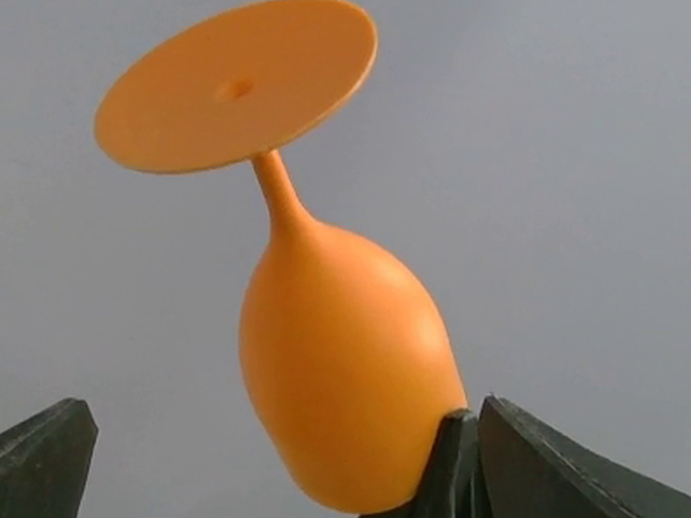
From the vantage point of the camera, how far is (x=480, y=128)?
62.0cm

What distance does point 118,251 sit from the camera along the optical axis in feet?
2.11

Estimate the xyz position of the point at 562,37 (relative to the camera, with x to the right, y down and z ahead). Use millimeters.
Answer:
(185, -188, 612)

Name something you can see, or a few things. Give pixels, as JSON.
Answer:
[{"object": "glass", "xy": [342, 359]}]

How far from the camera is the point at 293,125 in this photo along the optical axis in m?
0.15

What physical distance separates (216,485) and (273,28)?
562 mm

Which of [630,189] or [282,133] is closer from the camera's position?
[282,133]

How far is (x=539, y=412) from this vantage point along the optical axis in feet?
2.09

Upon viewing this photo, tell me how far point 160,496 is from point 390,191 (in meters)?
0.37

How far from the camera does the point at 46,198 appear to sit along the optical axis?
0.64m

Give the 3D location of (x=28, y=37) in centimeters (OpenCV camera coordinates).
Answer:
(-29.0, -20.2, 63.3)

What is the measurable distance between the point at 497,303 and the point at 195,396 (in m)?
0.30

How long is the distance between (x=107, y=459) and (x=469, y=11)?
0.54 metres

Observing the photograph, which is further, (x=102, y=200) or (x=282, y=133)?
(x=102, y=200)

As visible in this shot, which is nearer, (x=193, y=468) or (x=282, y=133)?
(x=282, y=133)

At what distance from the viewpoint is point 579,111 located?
61.5 centimetres

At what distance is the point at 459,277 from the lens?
630 millimetres

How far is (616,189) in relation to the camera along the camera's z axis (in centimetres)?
61.8
